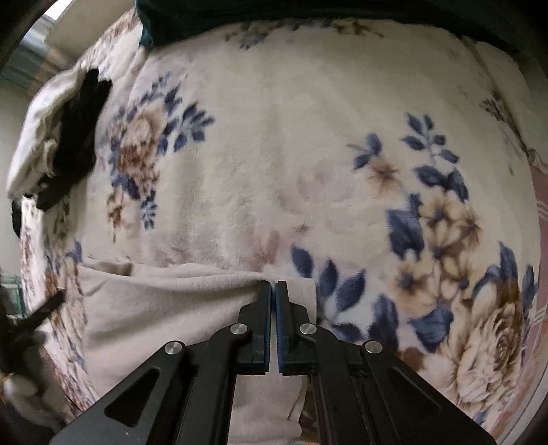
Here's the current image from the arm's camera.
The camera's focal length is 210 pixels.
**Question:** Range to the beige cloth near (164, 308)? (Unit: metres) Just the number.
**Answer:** 0.145

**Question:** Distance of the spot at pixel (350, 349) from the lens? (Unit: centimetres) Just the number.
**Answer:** 7.2

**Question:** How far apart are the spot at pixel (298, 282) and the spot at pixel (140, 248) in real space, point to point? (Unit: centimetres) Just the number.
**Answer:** 16.2

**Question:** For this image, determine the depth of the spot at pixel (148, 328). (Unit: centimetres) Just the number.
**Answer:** 14.7

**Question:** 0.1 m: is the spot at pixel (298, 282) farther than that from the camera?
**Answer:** yes

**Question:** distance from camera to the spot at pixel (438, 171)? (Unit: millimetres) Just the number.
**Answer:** 139

